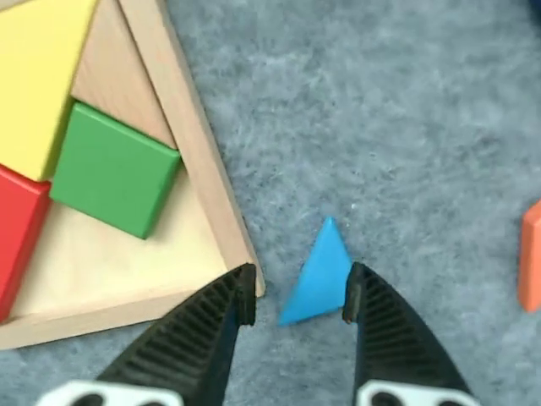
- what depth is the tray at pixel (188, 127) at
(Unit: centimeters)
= 11.8
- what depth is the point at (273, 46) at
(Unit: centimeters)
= 11.6
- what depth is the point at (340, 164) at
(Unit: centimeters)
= 12.8
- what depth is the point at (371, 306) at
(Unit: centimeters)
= 10.2
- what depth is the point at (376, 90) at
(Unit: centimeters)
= 11.9
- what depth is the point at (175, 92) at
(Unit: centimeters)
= 11.5
